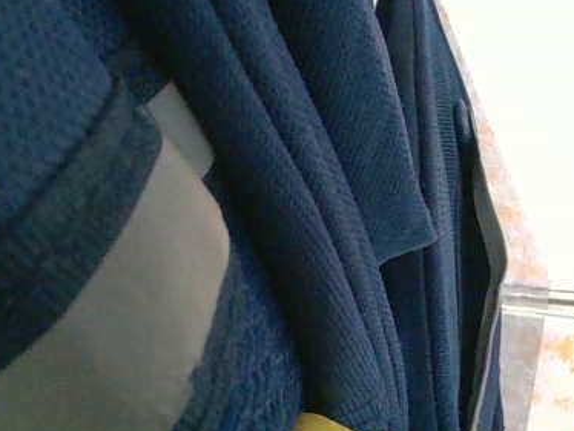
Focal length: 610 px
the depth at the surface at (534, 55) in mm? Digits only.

476

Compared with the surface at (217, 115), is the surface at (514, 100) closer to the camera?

No

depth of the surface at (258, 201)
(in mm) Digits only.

83

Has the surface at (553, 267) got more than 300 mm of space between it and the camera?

Yes

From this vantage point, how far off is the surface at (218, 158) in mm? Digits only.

80

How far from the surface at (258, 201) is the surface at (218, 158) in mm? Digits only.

8

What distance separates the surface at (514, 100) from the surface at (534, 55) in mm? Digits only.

55

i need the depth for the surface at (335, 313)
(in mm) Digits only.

90

